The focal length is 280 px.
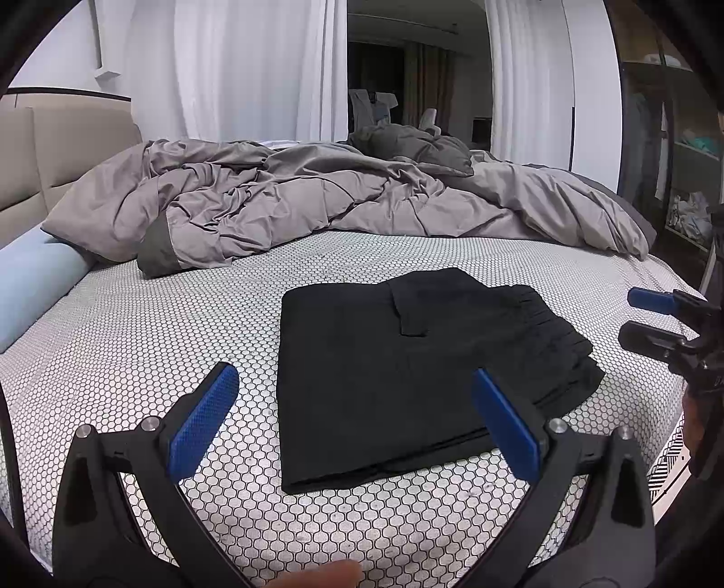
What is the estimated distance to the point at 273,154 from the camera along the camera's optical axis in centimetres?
84.0

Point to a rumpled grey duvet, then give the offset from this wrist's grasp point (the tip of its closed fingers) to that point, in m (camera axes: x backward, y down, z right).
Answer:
(317,208), offset (-0.591, -0.244, -0.098)

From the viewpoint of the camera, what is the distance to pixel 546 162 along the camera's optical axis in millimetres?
2112

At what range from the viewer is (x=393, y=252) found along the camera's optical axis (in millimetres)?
619

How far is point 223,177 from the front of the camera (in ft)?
2.496

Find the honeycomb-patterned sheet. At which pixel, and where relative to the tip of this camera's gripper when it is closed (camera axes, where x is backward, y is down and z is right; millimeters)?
(136, 344), offset (-197, 53, -334)

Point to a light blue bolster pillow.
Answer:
(32, 276)

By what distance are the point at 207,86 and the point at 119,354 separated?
1.911 metres

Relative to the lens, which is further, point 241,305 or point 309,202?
point 309,202

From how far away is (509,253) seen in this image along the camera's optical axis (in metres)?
0.615

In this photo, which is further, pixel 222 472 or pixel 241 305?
pixel 241 305

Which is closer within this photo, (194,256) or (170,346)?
(170,346)

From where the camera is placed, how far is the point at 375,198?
789 millimetres

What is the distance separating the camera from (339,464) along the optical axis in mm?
187

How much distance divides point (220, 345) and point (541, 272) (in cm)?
62.6

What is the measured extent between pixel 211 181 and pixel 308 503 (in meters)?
0.854

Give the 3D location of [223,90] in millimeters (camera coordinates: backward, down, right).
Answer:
(-1426, -1367, -904)

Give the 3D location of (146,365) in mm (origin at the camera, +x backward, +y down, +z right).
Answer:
(-294, 107, -284)

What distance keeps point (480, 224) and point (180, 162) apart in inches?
37.86

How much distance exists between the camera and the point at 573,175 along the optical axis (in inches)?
28.33
